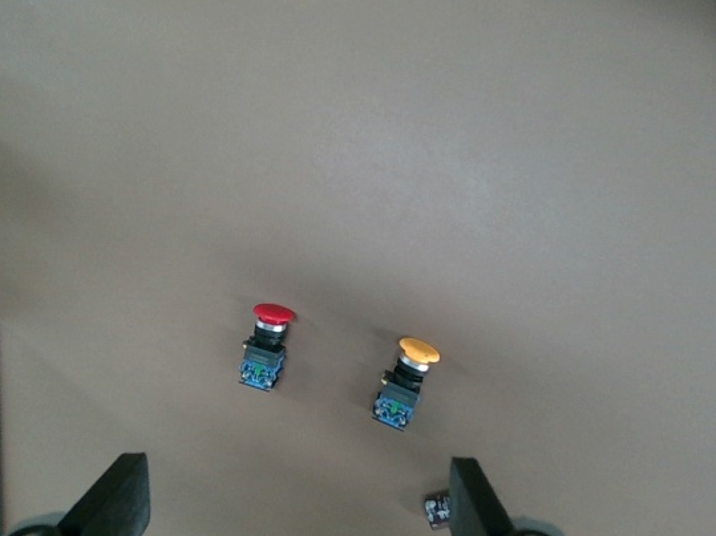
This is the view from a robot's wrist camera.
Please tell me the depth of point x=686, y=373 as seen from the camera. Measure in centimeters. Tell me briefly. Looking through the camera, point x=686, y=373 is about 46.4 centimeters away.
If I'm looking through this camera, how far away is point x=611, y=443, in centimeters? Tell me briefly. The camera is separated from point x=611, y=443 by 47.6 centimeters.
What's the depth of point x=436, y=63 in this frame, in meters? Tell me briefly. Looking through the camera, point x=436, y=63 is about 0.469 meters away.
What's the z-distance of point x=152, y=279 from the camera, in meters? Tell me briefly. The distance between the lens and point x=152, y=279 is 0.517 meters.
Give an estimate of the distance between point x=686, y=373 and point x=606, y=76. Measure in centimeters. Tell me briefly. The direct distance between point x=686, y=373 and point x=606, y=76 works out to 27.2 centimeters.
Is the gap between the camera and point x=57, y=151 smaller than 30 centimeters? No
